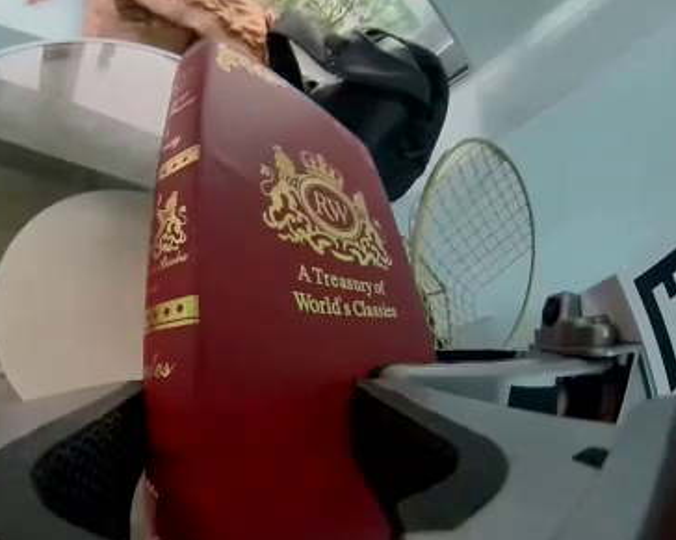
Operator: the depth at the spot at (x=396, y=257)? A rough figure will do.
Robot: Depth: 16 cm.
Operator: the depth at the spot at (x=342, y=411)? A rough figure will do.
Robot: Depth: 10 cm.
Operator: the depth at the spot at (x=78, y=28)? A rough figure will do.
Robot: Depth: 22 cm.
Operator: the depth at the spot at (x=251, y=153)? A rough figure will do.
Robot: Depth: 10 cm.
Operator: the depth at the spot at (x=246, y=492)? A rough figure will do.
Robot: Depth: 6 cm.
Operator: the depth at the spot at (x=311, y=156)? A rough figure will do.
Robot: Depth: 13 cm.
